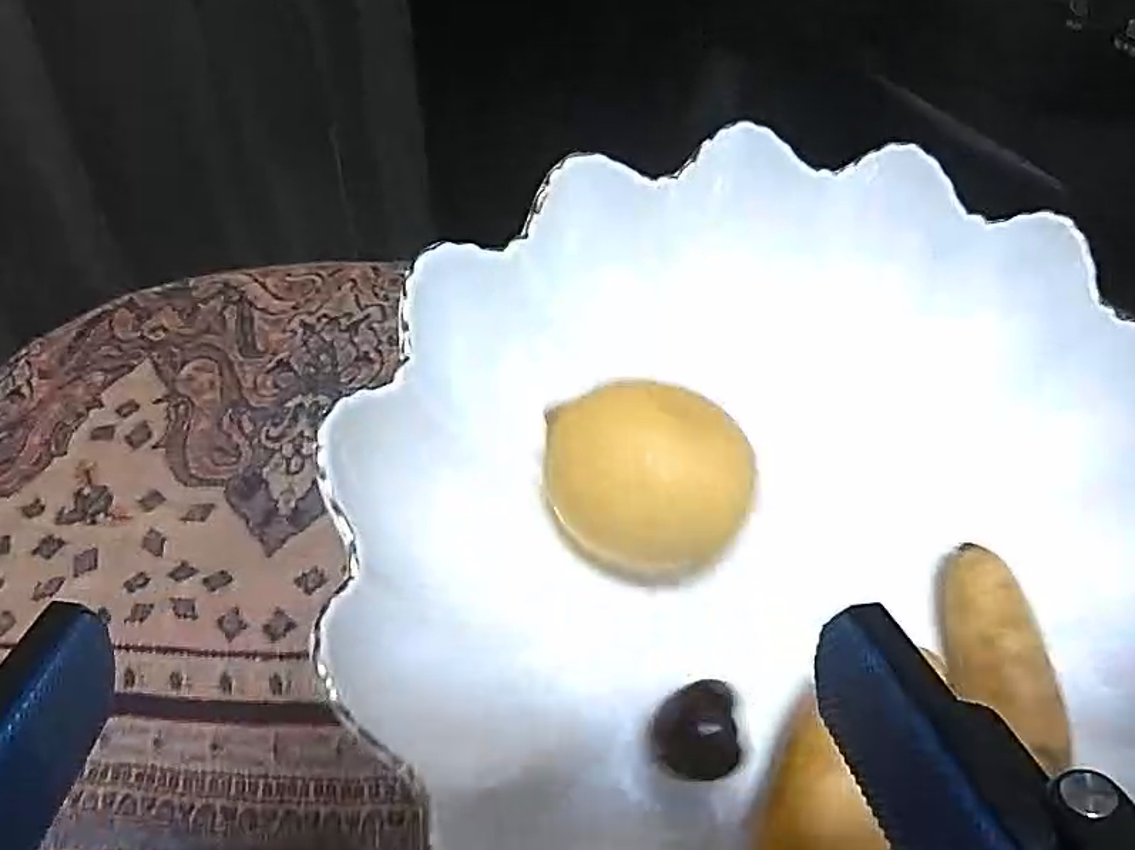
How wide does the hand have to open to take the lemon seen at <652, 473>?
62 mm
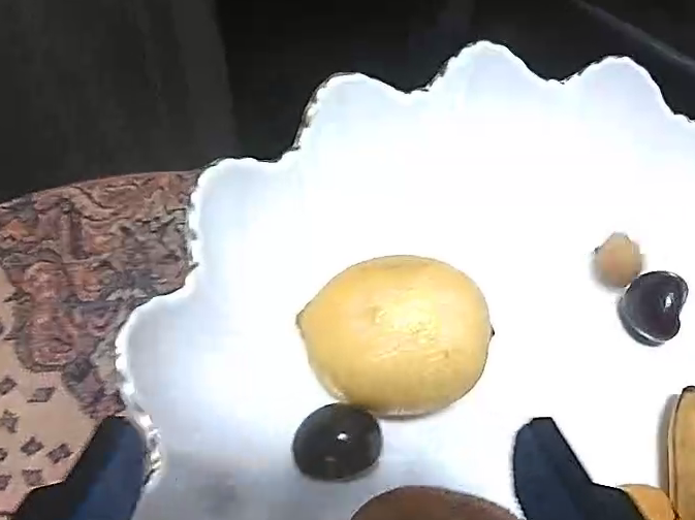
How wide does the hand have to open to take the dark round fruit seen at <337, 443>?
29 mm
